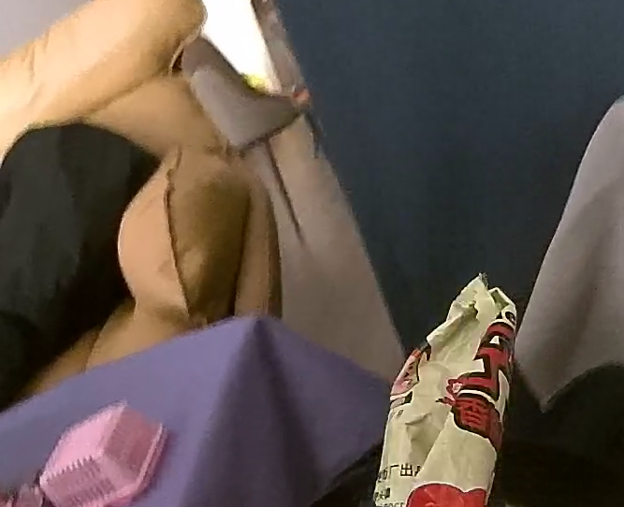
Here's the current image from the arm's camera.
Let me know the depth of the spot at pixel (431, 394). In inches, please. 5.2
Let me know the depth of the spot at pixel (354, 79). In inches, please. 12.7
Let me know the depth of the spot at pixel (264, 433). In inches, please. 15.3
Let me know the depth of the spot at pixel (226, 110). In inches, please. 82.1
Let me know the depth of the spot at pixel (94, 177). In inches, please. 31.4
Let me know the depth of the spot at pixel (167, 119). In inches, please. 39.8
